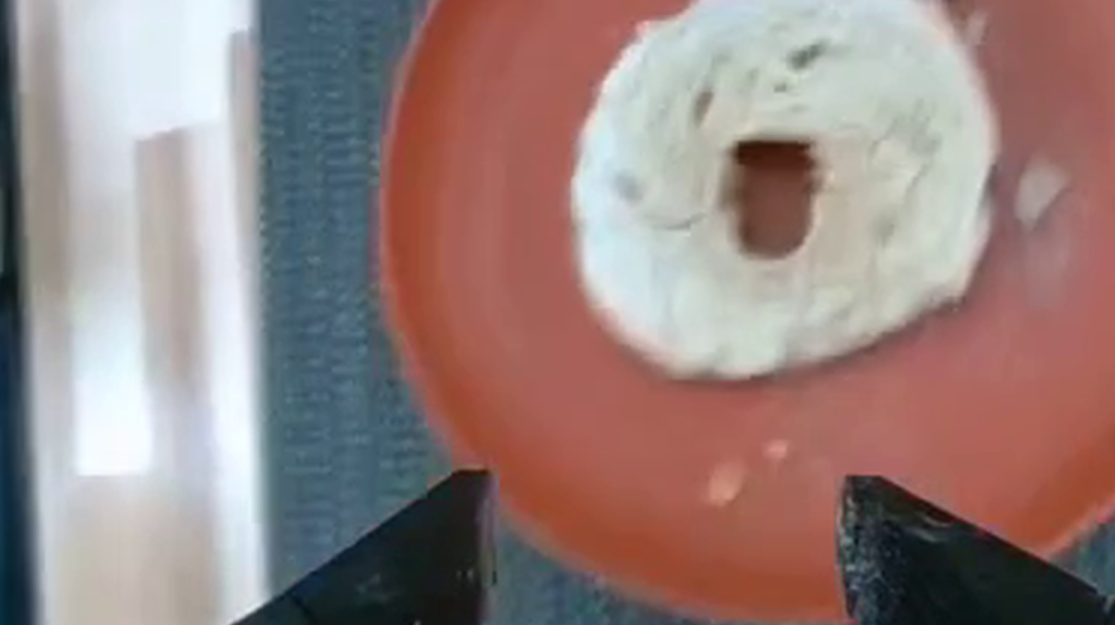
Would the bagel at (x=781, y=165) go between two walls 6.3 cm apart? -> no
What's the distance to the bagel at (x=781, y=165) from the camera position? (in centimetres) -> 22.3
